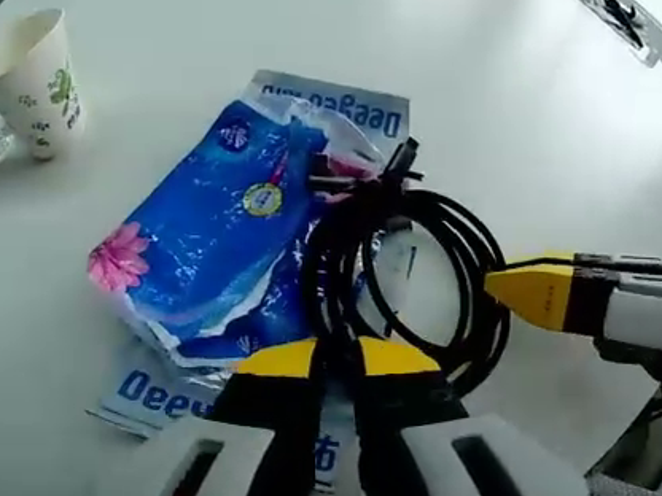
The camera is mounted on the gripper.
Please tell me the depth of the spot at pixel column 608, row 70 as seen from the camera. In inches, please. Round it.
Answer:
about 16 inches
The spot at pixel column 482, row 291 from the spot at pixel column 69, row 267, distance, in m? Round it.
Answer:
about 0.22 meters
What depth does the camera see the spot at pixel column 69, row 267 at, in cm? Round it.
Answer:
about 14 centimeters
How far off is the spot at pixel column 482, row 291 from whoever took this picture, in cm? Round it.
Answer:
about 16 centimeters
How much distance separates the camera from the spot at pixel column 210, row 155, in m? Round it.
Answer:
about 0.16 meters
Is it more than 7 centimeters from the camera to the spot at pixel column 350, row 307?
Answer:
yes
